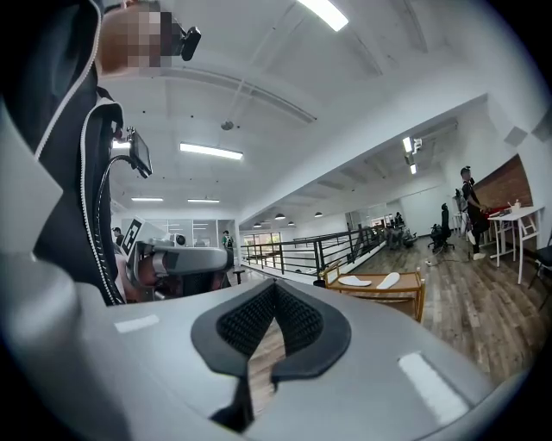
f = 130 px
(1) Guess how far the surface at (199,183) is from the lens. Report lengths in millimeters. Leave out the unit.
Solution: 4715
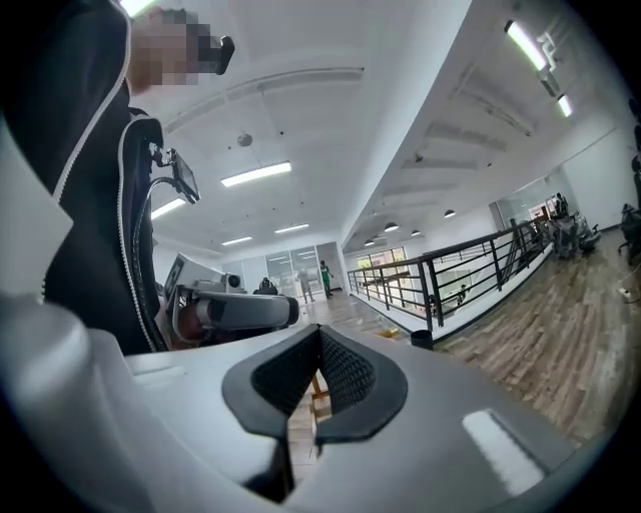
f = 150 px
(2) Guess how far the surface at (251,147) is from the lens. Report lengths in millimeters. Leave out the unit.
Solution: 2431
